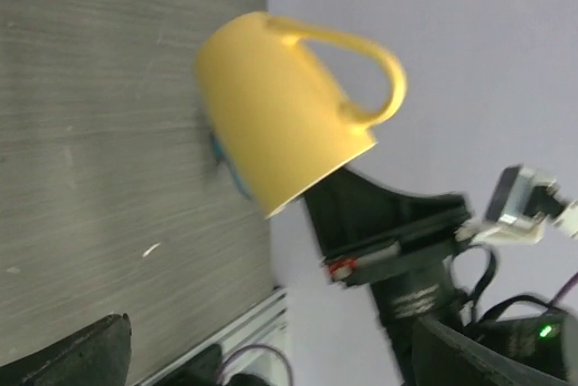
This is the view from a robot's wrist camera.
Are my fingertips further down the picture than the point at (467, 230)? yes
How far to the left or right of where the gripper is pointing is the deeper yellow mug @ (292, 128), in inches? right by 0.4
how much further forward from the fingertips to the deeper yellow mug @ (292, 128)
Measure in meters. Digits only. 0.147
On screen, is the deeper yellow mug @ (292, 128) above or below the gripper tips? above
